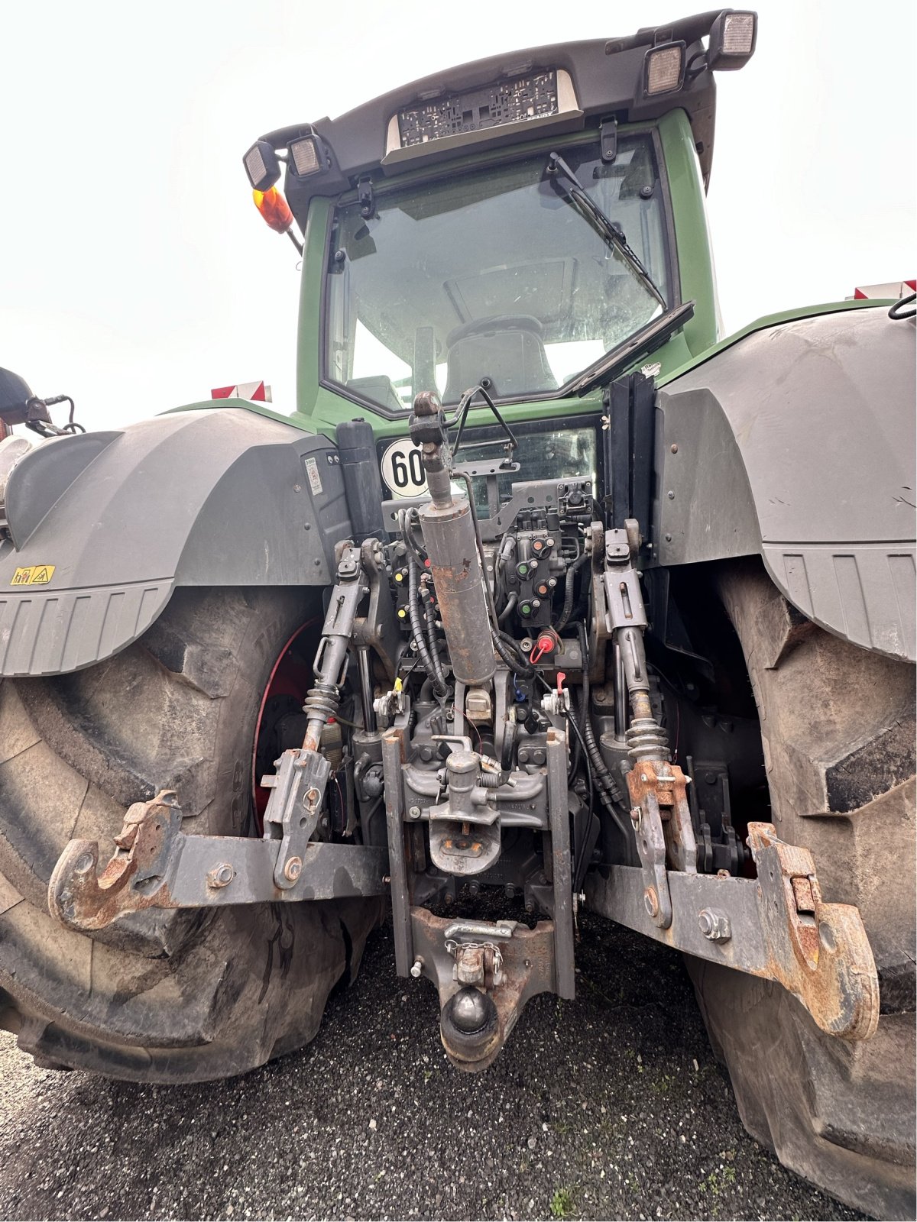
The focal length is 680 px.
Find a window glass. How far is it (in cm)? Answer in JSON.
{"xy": [493, 278], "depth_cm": 242.1}
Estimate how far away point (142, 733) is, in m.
1.464
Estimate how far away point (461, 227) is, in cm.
242.4
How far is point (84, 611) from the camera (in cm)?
138.3
